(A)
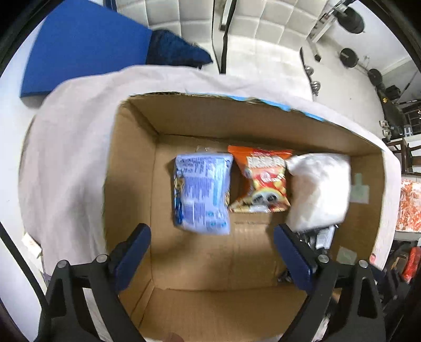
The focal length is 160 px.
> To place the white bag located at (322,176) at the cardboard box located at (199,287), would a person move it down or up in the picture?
down
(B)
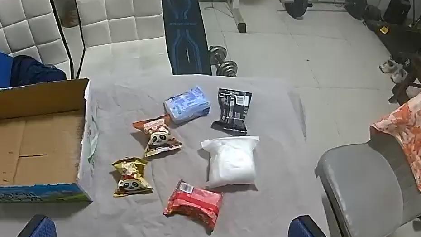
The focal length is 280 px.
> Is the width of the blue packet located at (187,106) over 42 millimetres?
yes
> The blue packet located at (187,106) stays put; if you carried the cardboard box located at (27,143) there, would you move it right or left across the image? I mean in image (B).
right
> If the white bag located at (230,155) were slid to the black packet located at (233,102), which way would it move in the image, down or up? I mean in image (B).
up
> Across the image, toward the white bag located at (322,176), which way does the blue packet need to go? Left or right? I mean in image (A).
right
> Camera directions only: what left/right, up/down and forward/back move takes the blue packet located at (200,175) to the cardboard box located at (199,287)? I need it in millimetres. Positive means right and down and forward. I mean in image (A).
(-7, 176, 38)
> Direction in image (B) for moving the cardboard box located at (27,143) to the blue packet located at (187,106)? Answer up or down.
up
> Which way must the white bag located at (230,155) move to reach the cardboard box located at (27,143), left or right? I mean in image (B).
left
